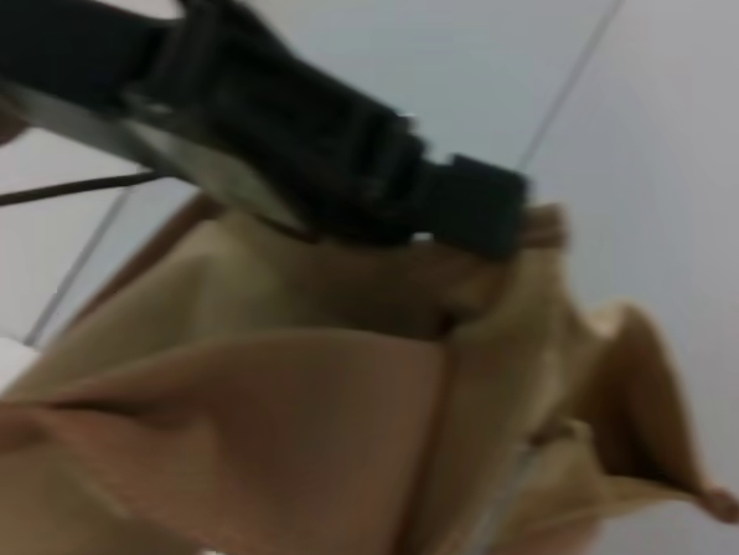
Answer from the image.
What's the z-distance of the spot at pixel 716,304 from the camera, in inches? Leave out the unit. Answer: 20.3
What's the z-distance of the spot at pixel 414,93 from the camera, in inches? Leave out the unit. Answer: 27.2
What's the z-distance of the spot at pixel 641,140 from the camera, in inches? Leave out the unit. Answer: 22.7
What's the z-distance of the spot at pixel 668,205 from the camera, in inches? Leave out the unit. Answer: 21.7
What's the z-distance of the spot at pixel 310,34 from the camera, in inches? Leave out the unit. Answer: 30.7
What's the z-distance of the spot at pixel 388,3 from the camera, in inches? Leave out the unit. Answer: 29.1
